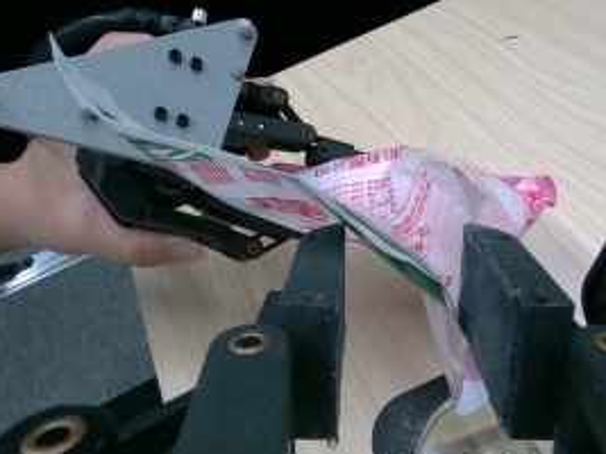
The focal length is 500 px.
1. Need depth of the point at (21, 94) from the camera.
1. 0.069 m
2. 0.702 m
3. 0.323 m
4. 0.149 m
4
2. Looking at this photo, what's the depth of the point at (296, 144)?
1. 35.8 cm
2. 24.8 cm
2
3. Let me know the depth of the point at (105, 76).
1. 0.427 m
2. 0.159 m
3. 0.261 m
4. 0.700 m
2
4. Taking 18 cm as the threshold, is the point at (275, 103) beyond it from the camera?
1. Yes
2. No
1
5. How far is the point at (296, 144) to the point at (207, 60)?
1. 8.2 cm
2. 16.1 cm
1
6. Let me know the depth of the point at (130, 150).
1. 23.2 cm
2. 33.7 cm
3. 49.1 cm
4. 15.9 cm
4
